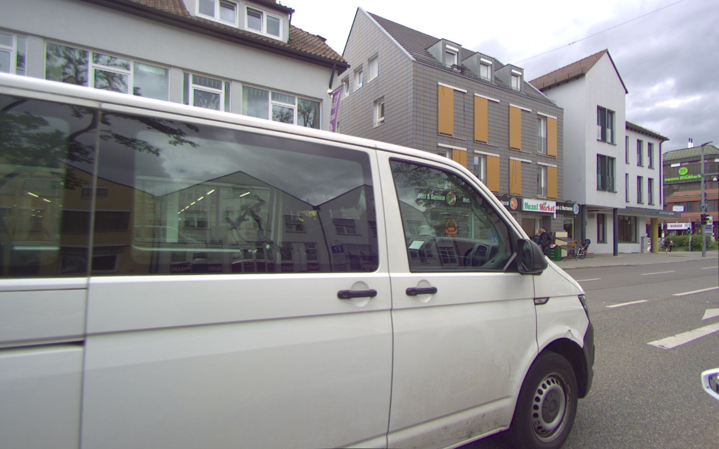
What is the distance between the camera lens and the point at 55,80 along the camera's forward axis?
3.88 ft

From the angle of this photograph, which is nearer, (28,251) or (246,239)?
(246,239)

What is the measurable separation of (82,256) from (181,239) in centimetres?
180

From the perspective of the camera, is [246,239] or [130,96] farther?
[246,239]

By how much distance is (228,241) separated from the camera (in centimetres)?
152

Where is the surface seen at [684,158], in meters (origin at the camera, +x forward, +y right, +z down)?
(63.30, 55.28, -11.40)

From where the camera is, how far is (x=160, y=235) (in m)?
1.33

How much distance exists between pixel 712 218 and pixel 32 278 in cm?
7757

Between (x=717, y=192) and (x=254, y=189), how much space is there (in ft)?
252

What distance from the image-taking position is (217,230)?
1449 millimetres

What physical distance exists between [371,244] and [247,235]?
66 cm

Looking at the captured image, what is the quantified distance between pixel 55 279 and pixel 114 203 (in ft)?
5.78

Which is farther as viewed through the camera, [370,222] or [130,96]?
[370,222]

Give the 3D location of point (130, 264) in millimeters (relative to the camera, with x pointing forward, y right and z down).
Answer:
(2651, -1670, 258)

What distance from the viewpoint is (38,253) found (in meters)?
2.42

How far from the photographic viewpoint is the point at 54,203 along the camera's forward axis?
122cm

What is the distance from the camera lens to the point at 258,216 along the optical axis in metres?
1.70

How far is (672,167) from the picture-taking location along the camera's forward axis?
6453 centimetres

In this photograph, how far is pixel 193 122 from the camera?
1.49 m

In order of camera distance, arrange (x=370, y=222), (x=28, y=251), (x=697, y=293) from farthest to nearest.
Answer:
(x=697, y=293) > (x=28, y=251) > (x=370, y=222)

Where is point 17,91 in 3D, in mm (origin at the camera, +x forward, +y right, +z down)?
(1211, -1131, -429)

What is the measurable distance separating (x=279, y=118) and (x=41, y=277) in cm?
216

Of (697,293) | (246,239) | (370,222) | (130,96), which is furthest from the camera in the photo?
(697,293)
